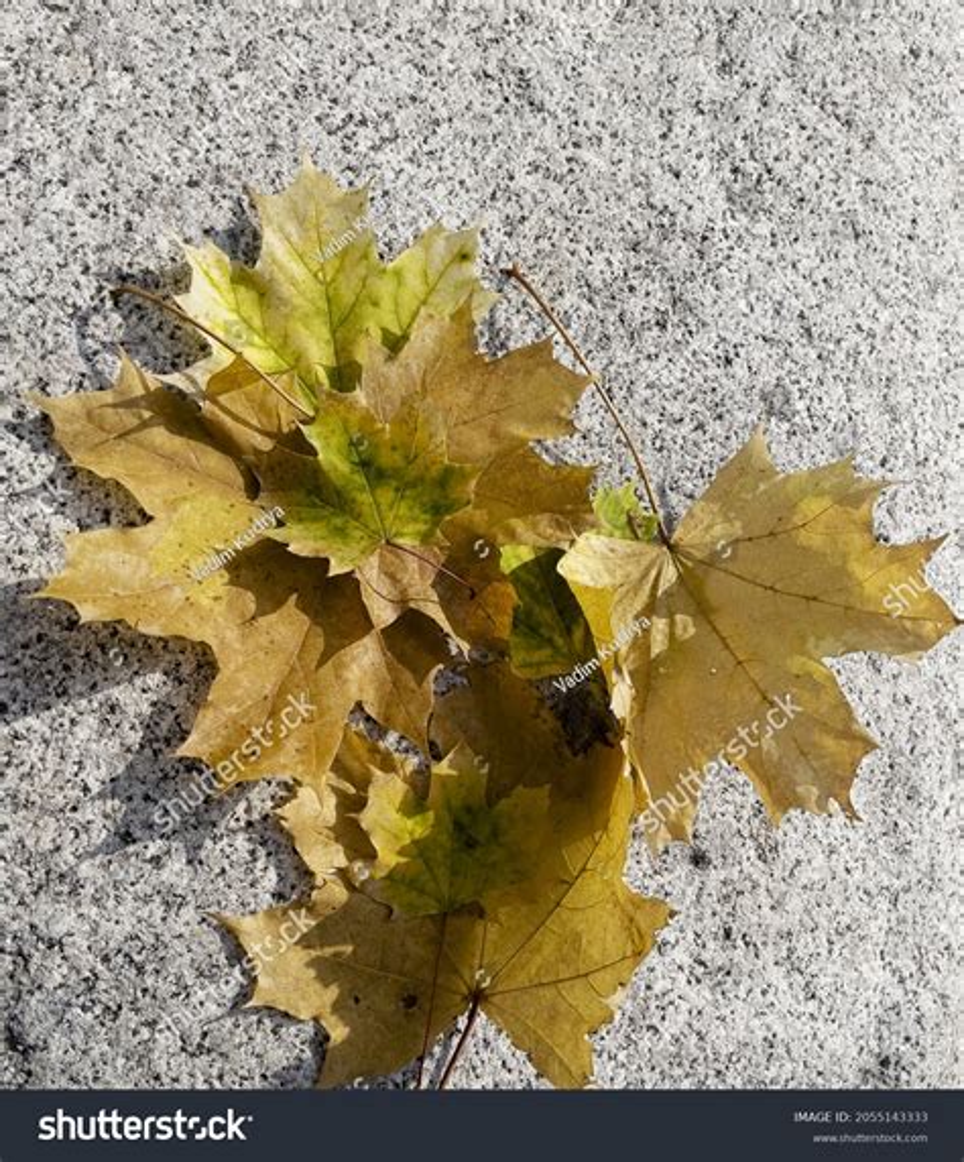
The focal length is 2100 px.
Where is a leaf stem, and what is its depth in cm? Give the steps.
Position in the image: (598, 387)
Endpoints: (513, 263), (668, 544)
Apparent size = sqrt((668 - 513)^2 + (544 - 263)^2) = 321 px
True size: about 12.3 cm
Distance = focal length * true size / apparent size = 2100 * 12.3 / 321 = 80.5 cm
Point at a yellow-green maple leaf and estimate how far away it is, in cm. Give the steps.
Position in the image: (476, 951)
Endpoints: (253, 1004), (659, 902)
Apparent size = sqrt((659 - 253)^2 + (1004 - 902)^2) = 419 px
True size: about 15.3 cm
Distance = focal length * true size / apparent size = 2100 * 15.3 / 419 = 76.7 cm
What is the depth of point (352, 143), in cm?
79.6
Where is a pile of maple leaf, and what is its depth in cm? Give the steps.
Position in the image: (470, 605)
Endpoints: (194, 255), (666, 914)
Apparent size = sqrt((666 - 194)^2 + (914 - 255)^2) = 811 px
True size: about 29.3 cm
Distance = focal length * true size / apparent size = 2100 * 29.3 / 811 = 75.9 cm
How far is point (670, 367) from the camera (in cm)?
83.7
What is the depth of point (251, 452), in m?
0.742
